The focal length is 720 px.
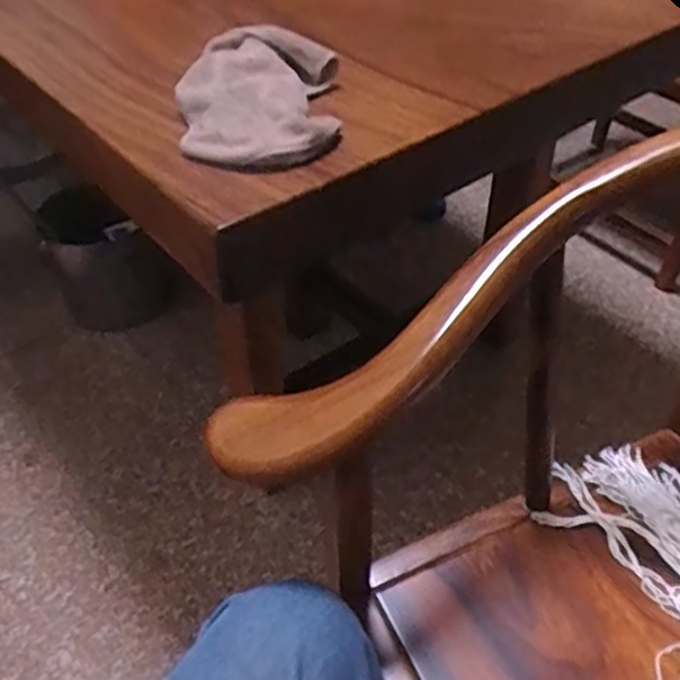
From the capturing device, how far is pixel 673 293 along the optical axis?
5.405 ft

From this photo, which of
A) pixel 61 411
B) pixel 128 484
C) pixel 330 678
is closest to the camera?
pixel 330 678

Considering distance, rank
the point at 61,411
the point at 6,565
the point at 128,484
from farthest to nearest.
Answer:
the point at 61,411, the point at 128,484, the point at 6,565

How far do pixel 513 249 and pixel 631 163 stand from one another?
0.11m

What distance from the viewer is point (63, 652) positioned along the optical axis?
3.620ft

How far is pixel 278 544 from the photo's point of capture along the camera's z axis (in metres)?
1.20

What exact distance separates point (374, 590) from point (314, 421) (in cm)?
24.5

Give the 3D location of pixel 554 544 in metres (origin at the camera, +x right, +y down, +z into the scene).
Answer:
(0.201, 0.191, 0.669)

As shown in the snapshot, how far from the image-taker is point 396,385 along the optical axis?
1.556 feet

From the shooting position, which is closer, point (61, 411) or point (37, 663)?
point (37, 663)

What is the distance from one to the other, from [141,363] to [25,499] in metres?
0.38

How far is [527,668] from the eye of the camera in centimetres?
59.0

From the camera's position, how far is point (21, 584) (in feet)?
3.90

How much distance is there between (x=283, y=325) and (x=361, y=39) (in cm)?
80.0

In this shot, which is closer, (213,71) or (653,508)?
(213,71)

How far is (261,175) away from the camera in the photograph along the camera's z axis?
518 millimetres

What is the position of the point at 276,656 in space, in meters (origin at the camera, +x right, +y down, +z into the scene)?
(-0.041, 0.203, 0.459)

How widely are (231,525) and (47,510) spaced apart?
37.6 cm

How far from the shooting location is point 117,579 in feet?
3.88

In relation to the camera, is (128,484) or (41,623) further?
(128,484)

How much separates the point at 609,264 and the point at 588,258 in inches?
2.01

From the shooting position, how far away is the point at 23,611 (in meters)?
1.16

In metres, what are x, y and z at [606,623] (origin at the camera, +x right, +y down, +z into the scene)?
(0.228, 0.242, 0.613)
